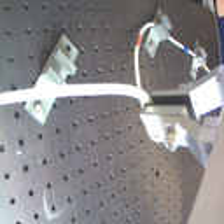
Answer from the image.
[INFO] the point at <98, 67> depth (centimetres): 27.5
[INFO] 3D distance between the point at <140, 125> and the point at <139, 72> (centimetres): 7.0
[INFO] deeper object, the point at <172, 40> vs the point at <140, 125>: point at <172, 40>
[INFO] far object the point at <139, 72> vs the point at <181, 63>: point at <181, 63>
